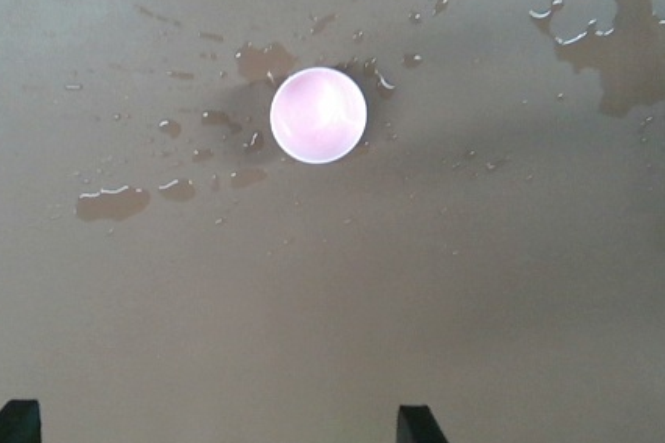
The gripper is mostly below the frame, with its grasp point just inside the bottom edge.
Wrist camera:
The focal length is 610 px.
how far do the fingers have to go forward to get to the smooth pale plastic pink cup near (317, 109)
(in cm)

38.5 centimetres

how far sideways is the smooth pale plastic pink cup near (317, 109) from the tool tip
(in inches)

right: 2.5 inches

